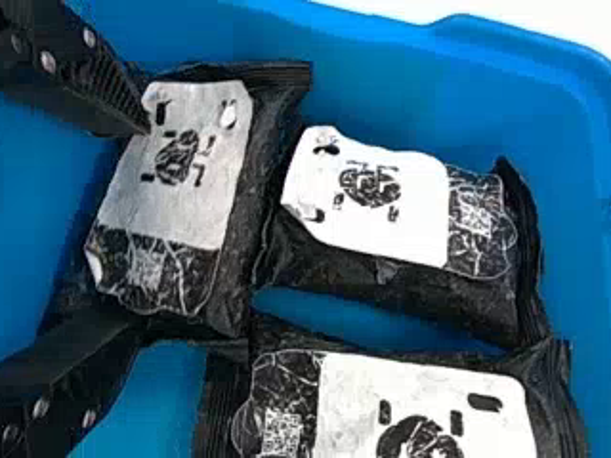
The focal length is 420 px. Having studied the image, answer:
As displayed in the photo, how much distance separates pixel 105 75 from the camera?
138 mm

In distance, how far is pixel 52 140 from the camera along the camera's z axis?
152 mm

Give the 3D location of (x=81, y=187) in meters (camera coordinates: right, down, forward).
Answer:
(-0.093, -0.017, 0.168)

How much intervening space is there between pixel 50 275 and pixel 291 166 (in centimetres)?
10.5

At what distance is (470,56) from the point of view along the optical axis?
0.556ft

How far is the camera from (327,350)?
148 millimetres

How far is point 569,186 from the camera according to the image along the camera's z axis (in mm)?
168

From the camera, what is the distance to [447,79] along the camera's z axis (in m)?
0.177

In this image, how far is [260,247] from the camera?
0.505ft

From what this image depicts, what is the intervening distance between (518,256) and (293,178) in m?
0.095

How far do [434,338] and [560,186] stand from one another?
8.4 cm

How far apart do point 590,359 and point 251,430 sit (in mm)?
117

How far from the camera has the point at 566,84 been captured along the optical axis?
0.171 m

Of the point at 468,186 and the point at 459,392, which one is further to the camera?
the point at 468,186

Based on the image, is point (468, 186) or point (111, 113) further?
point (468, 186)

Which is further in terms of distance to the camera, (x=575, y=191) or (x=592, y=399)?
(x=575, y=191)

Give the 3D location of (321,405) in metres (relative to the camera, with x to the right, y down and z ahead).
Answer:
(0.005, 0.059, 0.138)

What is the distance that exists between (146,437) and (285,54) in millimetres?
169

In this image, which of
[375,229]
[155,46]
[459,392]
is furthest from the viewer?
[155,46]

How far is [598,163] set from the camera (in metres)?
0.161

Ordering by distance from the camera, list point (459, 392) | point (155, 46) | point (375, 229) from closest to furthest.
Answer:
point (459, 392), point (375, 229), point (155, 46)

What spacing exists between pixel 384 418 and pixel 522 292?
7.5 cm

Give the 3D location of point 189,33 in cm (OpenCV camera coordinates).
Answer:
(-4.9, -8.3, 17.3)
